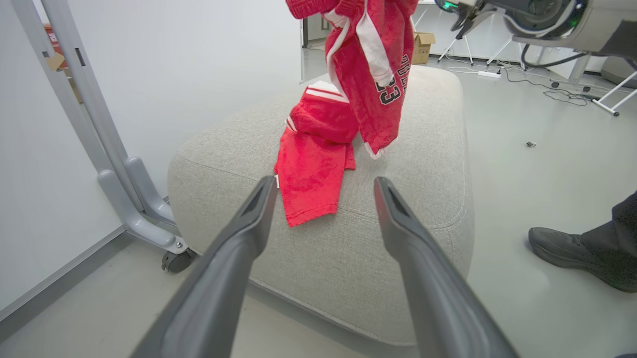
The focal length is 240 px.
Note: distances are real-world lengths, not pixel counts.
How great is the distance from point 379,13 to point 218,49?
0.723m

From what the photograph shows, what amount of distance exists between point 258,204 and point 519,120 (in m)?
2.073

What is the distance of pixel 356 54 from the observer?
0.284m

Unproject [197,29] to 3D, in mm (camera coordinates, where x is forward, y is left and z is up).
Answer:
(706, 362, 418)

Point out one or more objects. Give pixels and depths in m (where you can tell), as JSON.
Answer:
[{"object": "grey seat", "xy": [408, 164], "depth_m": 0.373}, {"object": "cardboard box", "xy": [423, 45]}, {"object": "caster", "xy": [173, 258], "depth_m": 0.577}]

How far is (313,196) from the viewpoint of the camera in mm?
334

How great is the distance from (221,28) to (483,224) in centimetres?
106.9

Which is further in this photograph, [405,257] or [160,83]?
[160,83]

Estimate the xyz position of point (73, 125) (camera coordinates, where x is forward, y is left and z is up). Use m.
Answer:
(0.485, 0.516, 0.094)

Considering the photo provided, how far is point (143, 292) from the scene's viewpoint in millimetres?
548

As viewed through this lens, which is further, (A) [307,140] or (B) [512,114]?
(B) [512,114]

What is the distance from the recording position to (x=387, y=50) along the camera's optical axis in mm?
259

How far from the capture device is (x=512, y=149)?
1239 mm

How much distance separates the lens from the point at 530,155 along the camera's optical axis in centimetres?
118.8

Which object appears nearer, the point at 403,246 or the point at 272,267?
the point at 403,246

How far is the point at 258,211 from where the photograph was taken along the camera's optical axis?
8.2 cm

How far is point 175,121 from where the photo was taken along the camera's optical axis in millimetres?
707

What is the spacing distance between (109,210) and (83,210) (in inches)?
2.20
